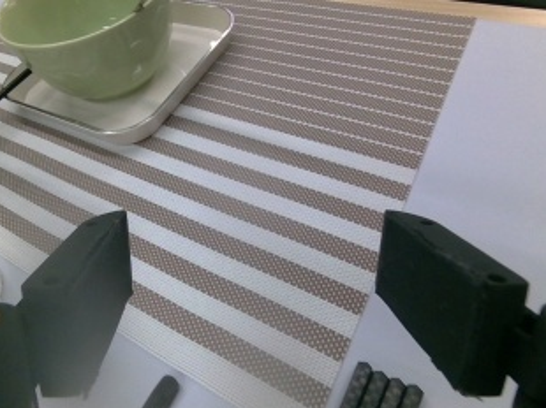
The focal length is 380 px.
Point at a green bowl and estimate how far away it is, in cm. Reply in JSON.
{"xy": [88, 43], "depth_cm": 22.1}
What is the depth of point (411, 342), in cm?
16.2
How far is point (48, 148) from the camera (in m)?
0.274
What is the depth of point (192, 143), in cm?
25.1
